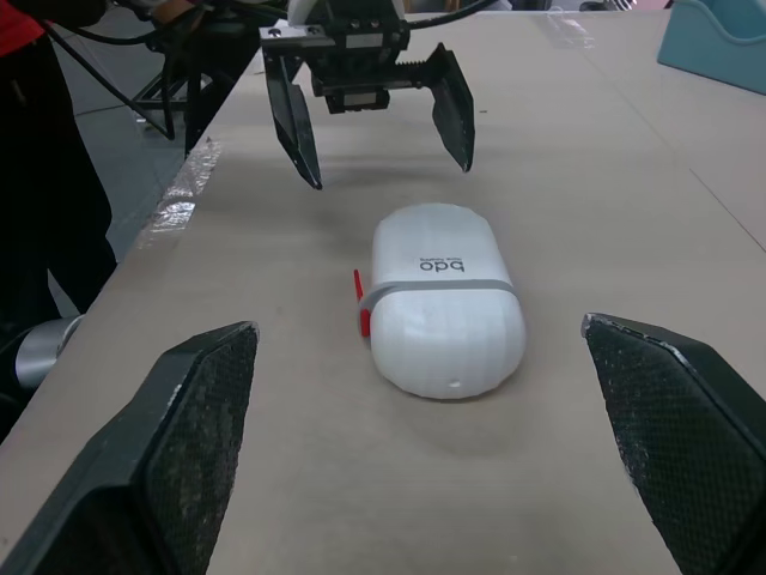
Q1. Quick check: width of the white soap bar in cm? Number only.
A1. 6.0

